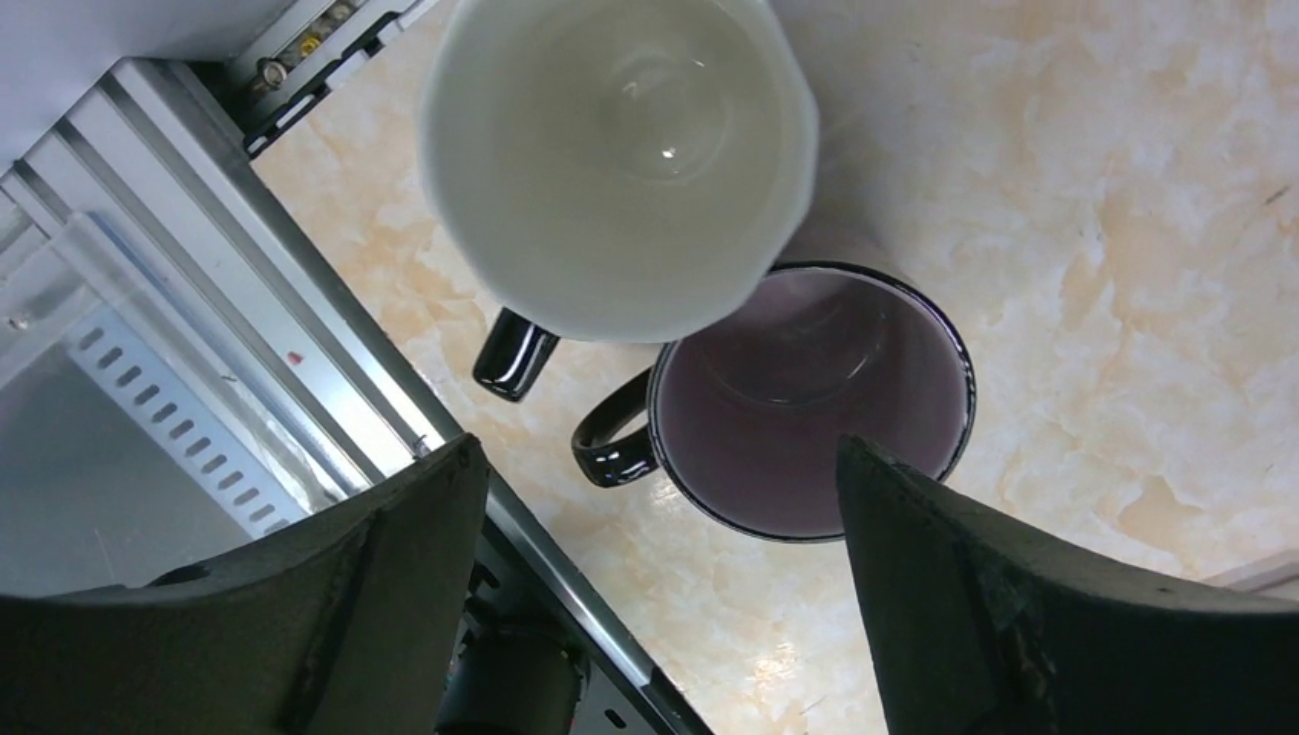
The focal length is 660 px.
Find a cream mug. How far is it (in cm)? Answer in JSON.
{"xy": [619, 111], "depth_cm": 23.6}
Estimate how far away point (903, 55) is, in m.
0.221
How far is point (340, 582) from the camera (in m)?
0.082
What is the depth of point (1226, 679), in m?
0.050
